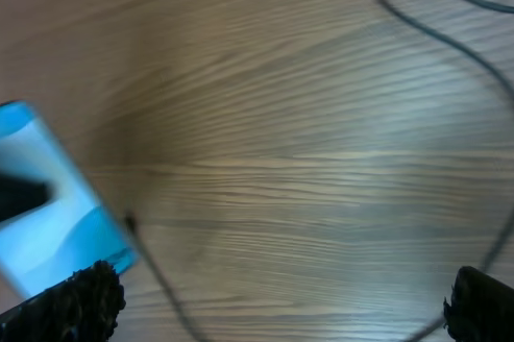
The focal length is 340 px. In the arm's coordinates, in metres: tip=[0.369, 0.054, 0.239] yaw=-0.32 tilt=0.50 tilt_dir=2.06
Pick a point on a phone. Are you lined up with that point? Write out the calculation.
Phone: pixel (48, 242)
Going straight down, the gripper lands at: (386, 173)
Offset right in the picture ≈ -0.220 m
Offset up in the picture ≈ -0.041 m
Picture right, in the arm's axes = (cos(yaw), sin(yaw)) = (cos(-0.32), sin(-0.32)) = (0.949, -0.315)
Picture up, in the arm's axes = (-sin(yaw), cos(yaw)) = (0.315, 0.949)
Move = offset right · picture right + offset up · picture up = -0.220 · (0.949, -0.315) + (-0.041) · (0.315, 0.949) = (-0.222, 0.030) m
New position = tip + move = (0.369, 0.054) + (-0.222, 0.030) = (0.147, 0.084) m
Length of the move = √((-0.222)² + 0.030²) = 0.224 m
Lined up (within 0.02 m)? 0.224 ≥ 0.02, so no
